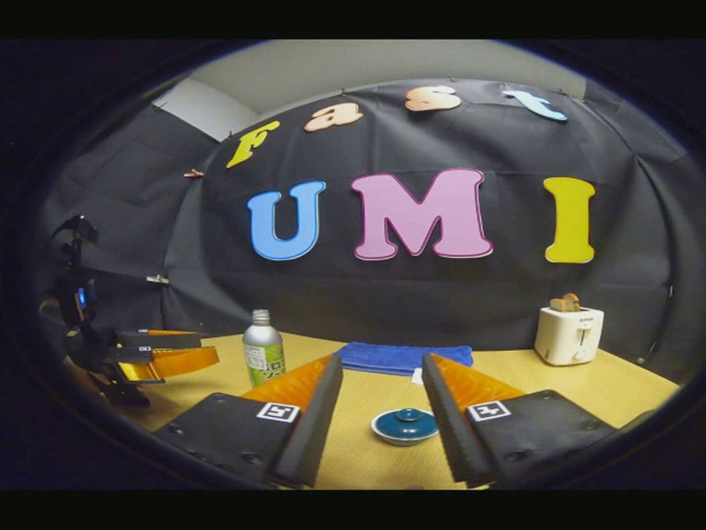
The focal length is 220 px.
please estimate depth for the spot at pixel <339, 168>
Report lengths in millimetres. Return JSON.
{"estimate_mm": 630}
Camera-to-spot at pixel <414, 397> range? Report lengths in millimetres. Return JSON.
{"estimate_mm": 310}
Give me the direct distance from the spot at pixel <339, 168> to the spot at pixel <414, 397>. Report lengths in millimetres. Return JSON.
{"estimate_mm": 697}
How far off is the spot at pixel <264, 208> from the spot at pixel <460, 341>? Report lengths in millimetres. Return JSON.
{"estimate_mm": 826}
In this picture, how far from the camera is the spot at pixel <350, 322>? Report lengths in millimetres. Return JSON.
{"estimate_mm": 651}
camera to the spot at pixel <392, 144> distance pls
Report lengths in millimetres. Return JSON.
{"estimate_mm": 551}
